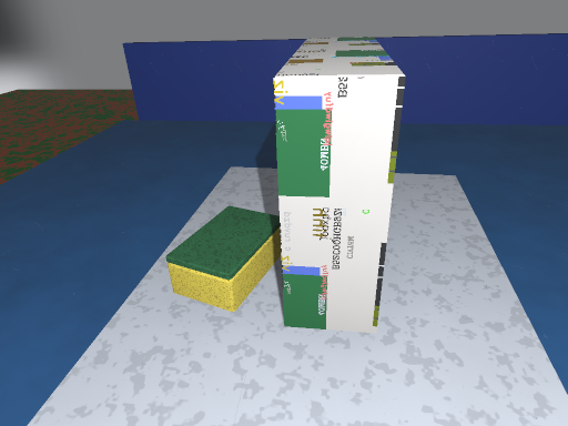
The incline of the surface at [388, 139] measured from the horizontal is 90 deg.
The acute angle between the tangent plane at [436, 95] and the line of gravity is 0 deg.
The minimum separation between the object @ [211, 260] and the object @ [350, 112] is 0.012 m.
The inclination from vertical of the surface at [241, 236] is 90 deg.
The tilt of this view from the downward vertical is 61 deg.
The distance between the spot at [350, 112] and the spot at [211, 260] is 0.157 m.
